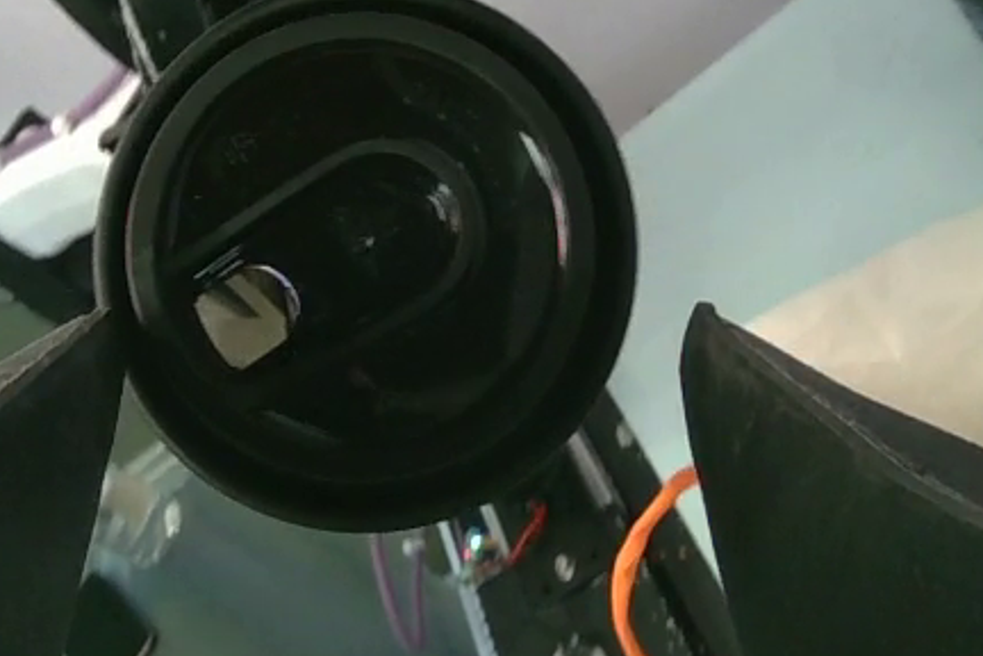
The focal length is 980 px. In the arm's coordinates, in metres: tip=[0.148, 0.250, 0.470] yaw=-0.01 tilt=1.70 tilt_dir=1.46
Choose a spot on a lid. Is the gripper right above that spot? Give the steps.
Lid: pixel (367, 283)
Where the gripper would land: (403, 330)
Offset right in the picture ≈ -0.002 m
Offset up in the picture ≈ 0.006 m
Picture right, in the arm's axes = (cos(yaw), sin(yaw)) = (cos(-0.01), sin(-0.01)) = (1.000, -0.010)
Picture up, in the arm's axes = (-sin(yaw), cos(yaw)) = (0.010, 1.000)
Move = offset right × picture right + offset up × picture up = -0.002 × (1.000, -0.010) + 0.006 × (0.010, 1.000) = (-0.002, 0.006) m
New position = tip + move = (0.148, 0.250) + (-0.002, 0.006) = (0.146, 0.256) m
Length of the move = √((-0.002)² + 0.006²) = 0.006 m
Lined up (within 0.02 m)? 0.006 < 0.02, so yes
